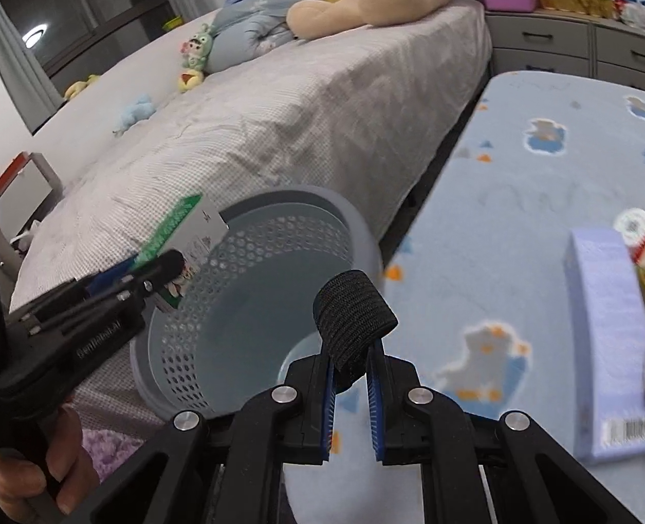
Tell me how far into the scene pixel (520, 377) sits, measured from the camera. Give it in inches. 6.1 in
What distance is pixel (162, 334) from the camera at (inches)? 12.5 in
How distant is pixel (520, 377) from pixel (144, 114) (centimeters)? 176.9 cm
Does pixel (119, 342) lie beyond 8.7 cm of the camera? yep
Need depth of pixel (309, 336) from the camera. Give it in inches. 19.7 in
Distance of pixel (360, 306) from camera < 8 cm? nope
